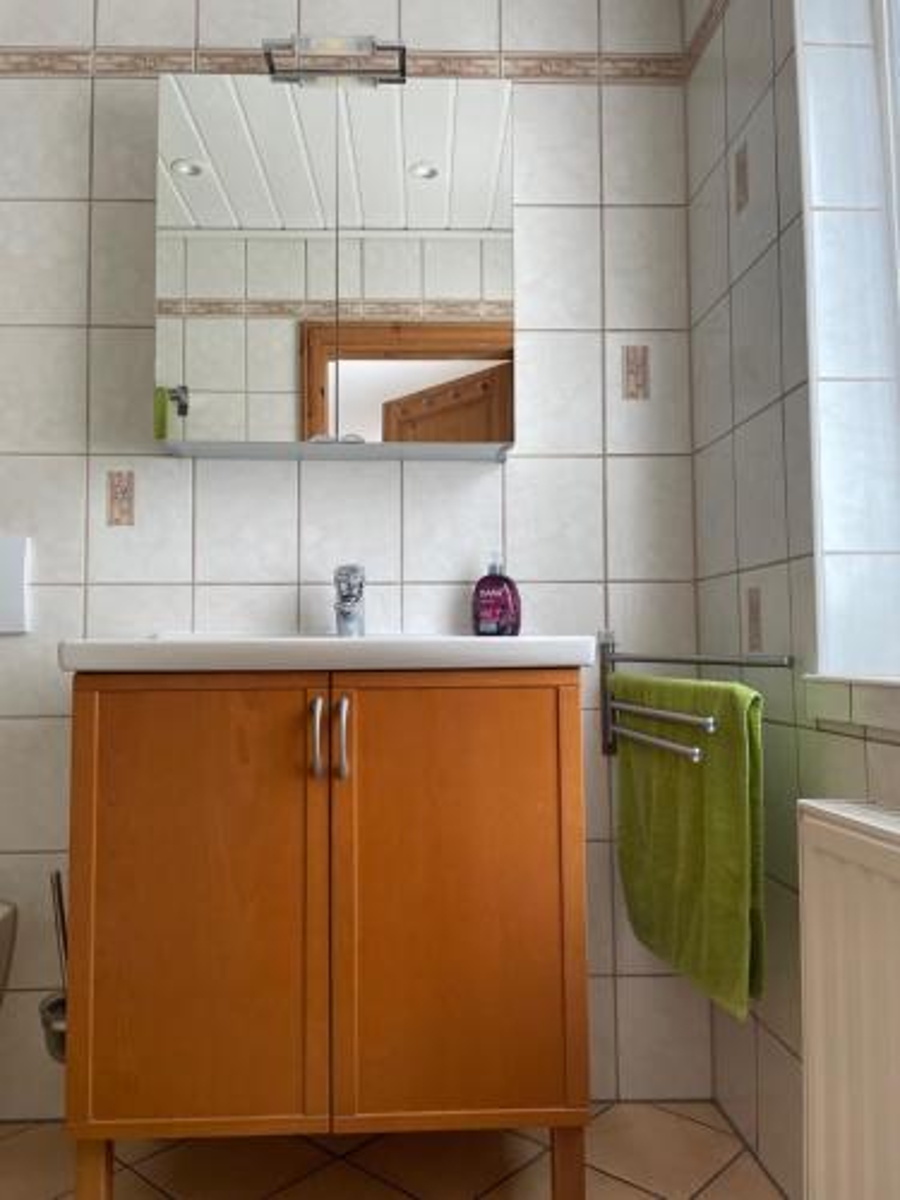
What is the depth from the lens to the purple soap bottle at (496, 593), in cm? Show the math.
Opposite edges: (496, 559), (496, 636)
Actual span across the view: about 15.1 cm
Span in the image = 636 - 559 = 77 px
Focal length: about 830 px
Depth = focal length * actual span / span in the image = 830 * 15.1 / 77 = 162.8 cm
